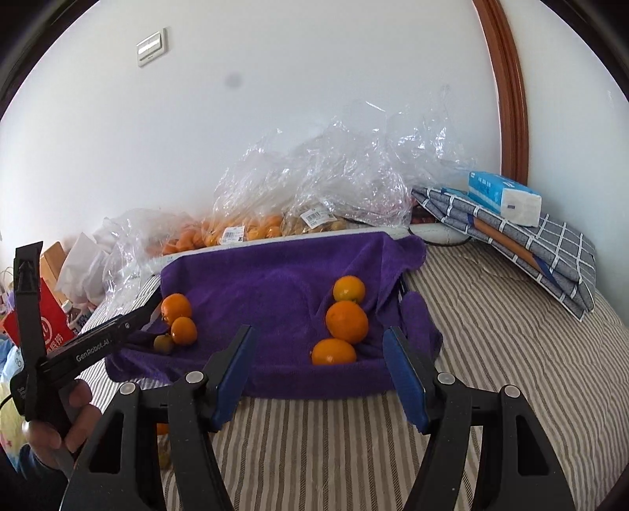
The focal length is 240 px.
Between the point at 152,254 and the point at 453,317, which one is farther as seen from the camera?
the point at 152,254

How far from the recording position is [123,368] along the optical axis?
19.6cm

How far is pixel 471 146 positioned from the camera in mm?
422

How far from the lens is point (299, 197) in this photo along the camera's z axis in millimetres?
404

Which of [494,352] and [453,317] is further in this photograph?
[453,317]

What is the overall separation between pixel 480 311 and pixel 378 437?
0.17 metres

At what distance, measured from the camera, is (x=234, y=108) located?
38.7cm

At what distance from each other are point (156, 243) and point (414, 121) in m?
0.47

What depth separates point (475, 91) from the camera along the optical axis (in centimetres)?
35.1

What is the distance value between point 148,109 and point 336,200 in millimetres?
492

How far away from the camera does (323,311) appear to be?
0.812 ft

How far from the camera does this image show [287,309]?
26.7cm

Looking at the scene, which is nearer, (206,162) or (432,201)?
(432,201)

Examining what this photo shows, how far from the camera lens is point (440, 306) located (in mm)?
240

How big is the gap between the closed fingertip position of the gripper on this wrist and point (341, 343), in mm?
64

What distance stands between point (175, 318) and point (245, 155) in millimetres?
324

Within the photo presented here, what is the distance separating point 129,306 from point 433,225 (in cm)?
53.0

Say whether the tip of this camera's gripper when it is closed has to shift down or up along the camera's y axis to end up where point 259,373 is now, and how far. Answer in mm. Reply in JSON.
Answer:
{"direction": "down", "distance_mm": 44}

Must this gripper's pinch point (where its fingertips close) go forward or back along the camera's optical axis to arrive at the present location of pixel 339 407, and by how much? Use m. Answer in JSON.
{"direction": "forward", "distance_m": 0.039}

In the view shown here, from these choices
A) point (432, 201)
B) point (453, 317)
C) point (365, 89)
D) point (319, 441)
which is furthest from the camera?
point (365, 89)

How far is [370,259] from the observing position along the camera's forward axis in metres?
0.30

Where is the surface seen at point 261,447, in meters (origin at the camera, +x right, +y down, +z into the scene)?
(-0.044, 0.138, 0.144)

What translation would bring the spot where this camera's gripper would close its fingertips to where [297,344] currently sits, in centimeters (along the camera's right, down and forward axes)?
(-2.2, 3.7, 9.4)

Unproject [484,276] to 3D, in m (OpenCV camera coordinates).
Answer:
(0.217, 0.011, 0.263)

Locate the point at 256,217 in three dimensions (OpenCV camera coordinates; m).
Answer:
(-0.114, -0.092, 0.430)

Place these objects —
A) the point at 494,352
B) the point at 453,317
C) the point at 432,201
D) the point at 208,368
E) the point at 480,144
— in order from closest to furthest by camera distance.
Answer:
1. the point at 208,368
2. the point at 494,352
3. the point at 453,317
4. the point at 432,201
5. the point at 480,144

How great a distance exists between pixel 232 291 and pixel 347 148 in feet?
0.94
